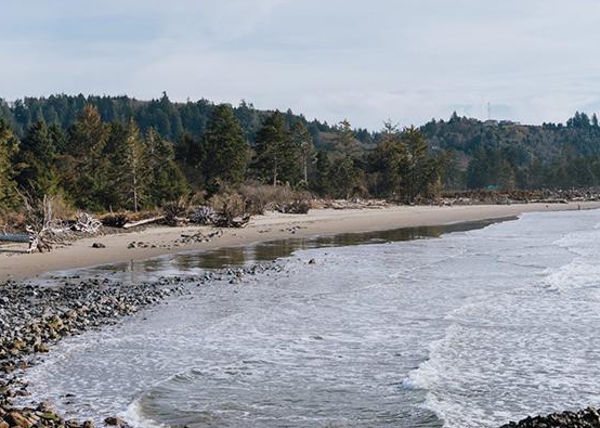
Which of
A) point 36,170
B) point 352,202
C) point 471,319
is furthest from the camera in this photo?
point 352,202

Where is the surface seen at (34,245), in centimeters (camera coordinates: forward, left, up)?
(3105, 1113, -130)

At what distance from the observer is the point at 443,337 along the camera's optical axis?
14.9 metres

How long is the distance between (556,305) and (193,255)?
1741cm

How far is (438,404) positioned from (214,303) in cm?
985

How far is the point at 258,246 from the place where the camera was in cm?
3628

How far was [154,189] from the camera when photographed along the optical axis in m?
51.8

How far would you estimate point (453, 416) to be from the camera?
9.90m

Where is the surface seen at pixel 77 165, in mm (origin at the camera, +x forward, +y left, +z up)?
(53175, 16078, 3557)

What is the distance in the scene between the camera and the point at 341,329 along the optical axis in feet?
52.1

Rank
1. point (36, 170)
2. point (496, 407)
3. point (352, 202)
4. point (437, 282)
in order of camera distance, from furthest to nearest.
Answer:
1. point (352, 202)
2. point (36, 170)
3. point (437, 282)
4. point (496, 407)

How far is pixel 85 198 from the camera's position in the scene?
4958cm

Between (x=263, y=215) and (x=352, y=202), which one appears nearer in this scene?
(x=263, y=215)

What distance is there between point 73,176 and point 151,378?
1632 inches

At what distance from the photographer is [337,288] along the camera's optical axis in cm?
2209

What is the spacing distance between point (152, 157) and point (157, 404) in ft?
156

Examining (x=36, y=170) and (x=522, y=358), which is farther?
(x=36, y=170)

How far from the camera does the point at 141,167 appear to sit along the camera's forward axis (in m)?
51.8

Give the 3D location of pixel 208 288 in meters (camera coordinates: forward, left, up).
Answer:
(21.97, 2.73, -2.24)

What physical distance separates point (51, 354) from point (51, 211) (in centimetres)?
2371

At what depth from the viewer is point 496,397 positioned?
10839mm

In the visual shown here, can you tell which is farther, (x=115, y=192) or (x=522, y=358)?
(x=115, y=192)

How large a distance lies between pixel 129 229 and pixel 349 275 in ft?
64.5
